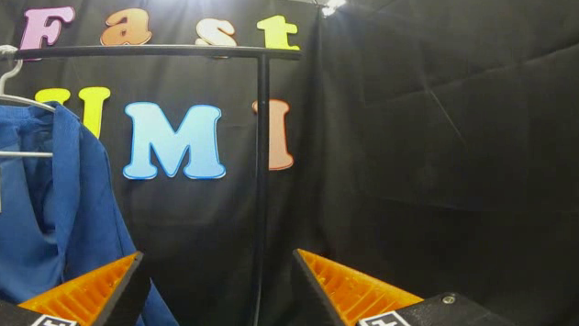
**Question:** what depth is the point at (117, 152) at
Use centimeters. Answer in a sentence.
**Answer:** I'd say 89.5 cm.

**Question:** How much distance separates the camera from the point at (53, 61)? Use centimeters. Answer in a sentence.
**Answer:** Its depth is about 83.4 cm.

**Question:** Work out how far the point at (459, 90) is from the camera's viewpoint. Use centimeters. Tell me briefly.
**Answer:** About 65.8 cm from the camera.

